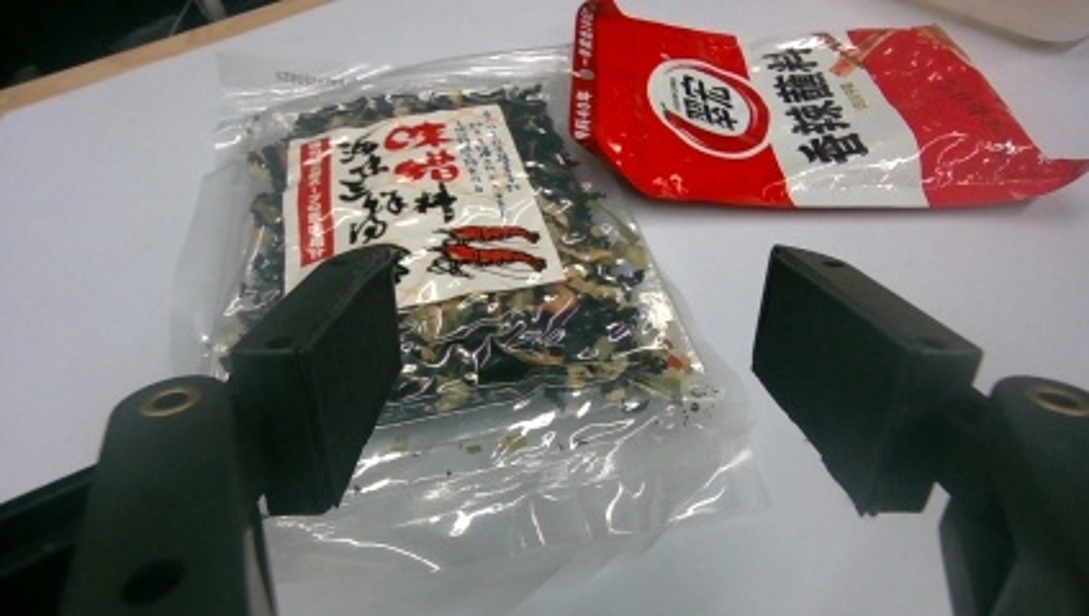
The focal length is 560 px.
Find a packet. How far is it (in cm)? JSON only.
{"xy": [851, 119], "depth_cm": 27.0}
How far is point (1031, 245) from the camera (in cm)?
23.2
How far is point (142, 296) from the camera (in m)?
0.227
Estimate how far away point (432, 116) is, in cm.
26.5
